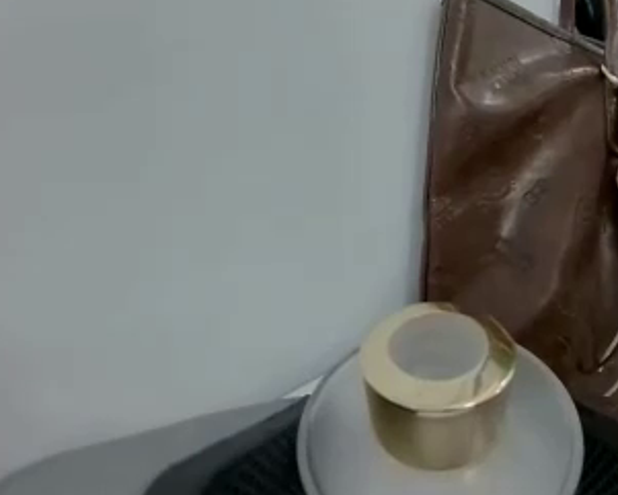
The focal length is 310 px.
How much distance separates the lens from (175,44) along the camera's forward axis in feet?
0.398

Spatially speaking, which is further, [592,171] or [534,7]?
[534,7]

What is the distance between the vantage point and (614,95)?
10.4 centimetres

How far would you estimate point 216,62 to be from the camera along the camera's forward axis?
130mm

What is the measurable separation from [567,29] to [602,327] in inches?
8.31

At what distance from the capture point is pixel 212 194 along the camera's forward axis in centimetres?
14.7

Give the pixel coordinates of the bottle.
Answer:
(440, 444)

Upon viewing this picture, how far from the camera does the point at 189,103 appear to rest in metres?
0.133

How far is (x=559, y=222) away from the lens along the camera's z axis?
0.132m

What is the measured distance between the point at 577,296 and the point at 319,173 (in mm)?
163

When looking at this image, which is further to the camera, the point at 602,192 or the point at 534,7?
the point at 534,7

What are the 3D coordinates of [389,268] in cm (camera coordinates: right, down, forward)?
(4.5, 1.2, 17.5)

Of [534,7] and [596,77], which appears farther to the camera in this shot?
[534,7]

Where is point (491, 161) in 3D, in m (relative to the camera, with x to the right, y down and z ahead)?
(0.096, -0.049, 0.144)

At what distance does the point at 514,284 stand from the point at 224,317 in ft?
0.516

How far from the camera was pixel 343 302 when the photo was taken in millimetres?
173

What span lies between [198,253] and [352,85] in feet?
0.352

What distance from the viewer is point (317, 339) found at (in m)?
0.173
